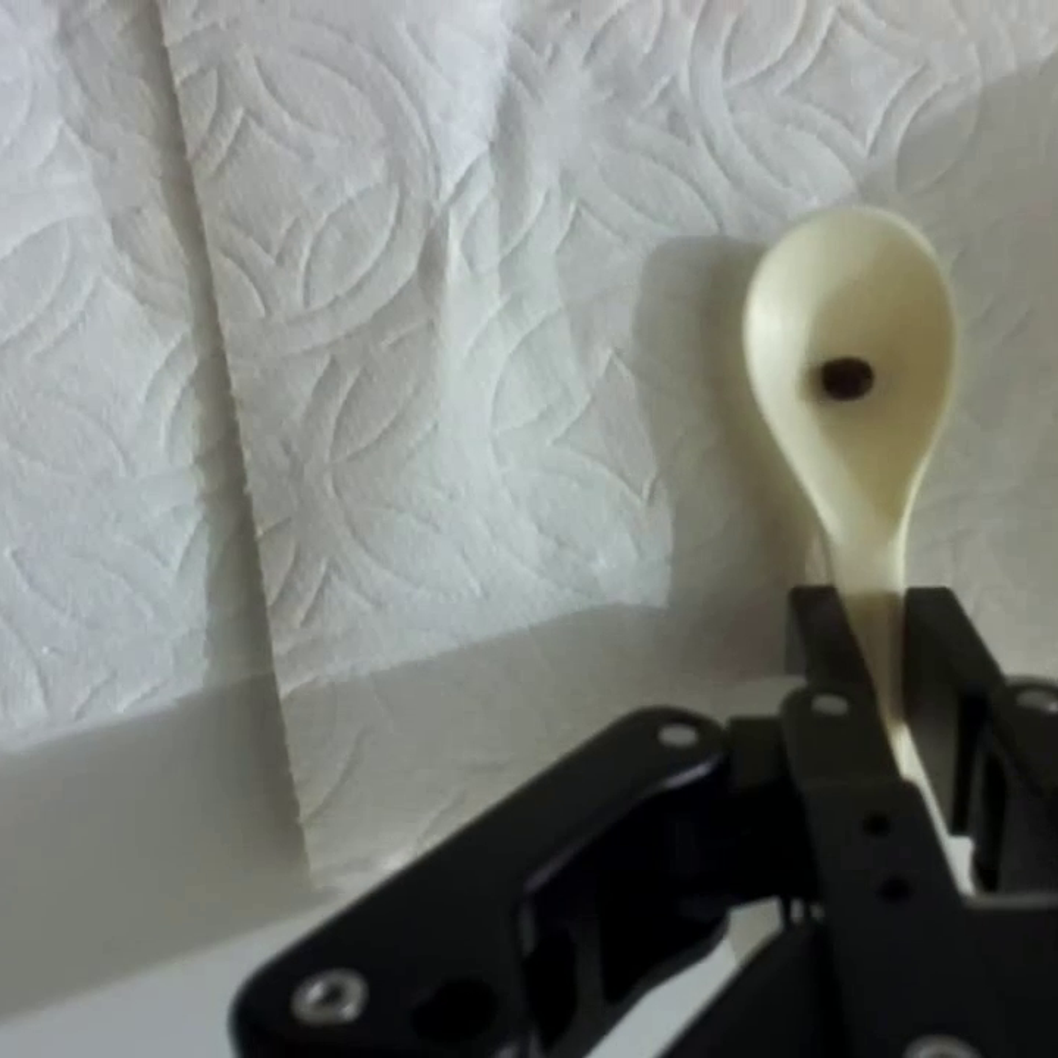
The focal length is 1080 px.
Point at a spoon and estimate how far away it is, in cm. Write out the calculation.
Location: (863, 469)
Edge pixels: (828, 212), (899, 639)
Apparent size = √((899 - 828)² + (639 - 212)²) = 433 px
Actual size ≈ 6.9 cm
Distance = focal length · actual size / apparent size = 1080 · 6.9 / 433 = 17.2 cm
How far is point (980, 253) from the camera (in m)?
0.191
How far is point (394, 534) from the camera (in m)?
0.180
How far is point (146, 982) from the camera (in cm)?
17.2
